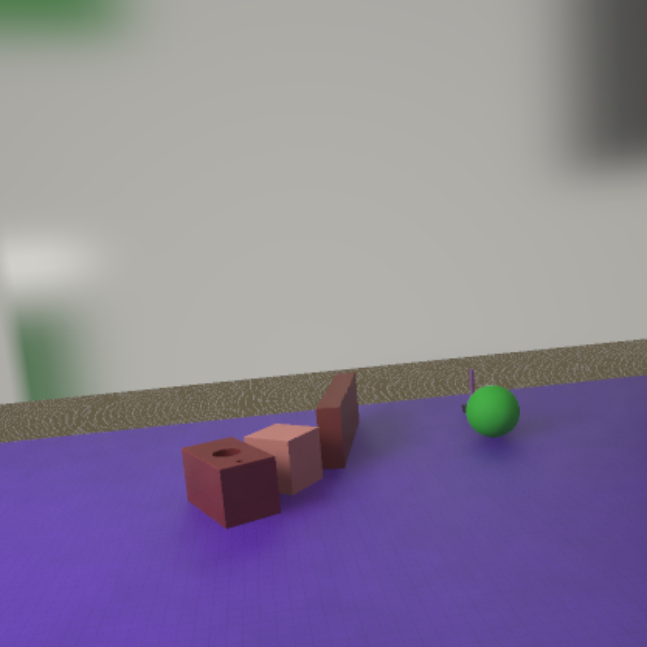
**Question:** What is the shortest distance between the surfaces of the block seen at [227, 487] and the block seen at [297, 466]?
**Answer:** 0.8 cm

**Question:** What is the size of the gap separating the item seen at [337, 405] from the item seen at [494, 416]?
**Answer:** 15.0 cm

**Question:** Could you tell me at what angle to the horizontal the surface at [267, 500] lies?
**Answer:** 90 degrees

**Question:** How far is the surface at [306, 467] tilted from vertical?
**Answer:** 0 degrees

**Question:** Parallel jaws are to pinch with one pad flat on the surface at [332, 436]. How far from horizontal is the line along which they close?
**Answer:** 1 degree

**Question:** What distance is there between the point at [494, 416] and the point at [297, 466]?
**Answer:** 27.0 cm

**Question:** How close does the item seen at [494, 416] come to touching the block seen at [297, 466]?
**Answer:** 21.6 cm

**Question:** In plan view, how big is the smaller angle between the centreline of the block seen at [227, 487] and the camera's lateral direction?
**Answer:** 59 degrees

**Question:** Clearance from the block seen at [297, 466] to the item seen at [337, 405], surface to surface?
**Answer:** 2.4 cm

